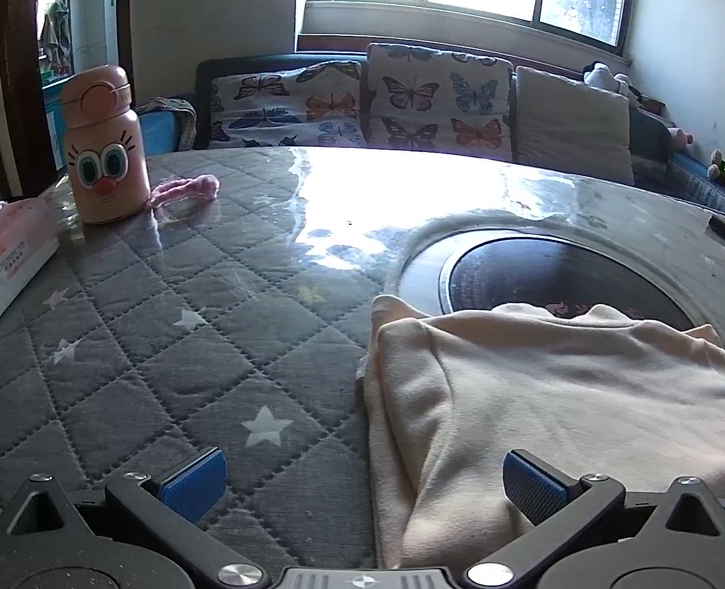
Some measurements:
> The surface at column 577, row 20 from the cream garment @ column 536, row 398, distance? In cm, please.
303.7
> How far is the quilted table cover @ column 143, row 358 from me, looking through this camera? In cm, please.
22.4
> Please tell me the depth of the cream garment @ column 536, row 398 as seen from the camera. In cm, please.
19.5
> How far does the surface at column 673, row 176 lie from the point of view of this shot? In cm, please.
168.7
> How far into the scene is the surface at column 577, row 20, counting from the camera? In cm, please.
215.7
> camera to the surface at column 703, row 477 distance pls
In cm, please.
14.2
